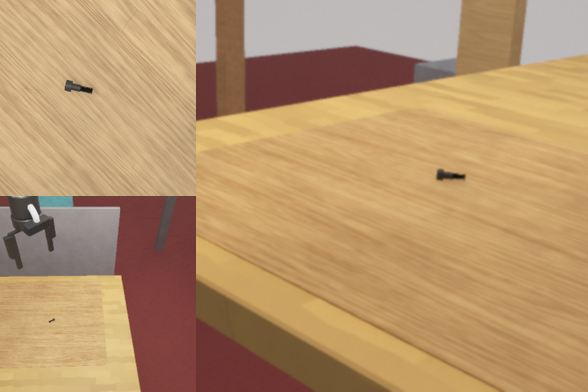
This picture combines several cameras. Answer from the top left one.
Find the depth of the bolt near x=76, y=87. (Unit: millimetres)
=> 385 millimetres from the camera.
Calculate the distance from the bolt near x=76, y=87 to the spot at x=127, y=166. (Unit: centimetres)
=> approx 8.1 centimetres
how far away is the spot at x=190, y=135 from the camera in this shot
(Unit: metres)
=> The camera is 0.396 metres from the spot at x=190, y=135.
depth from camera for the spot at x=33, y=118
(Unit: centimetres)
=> About 39.7 centimetres from the camera.
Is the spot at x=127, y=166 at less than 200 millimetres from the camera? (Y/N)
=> N
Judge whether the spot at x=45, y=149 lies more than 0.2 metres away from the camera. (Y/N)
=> Y
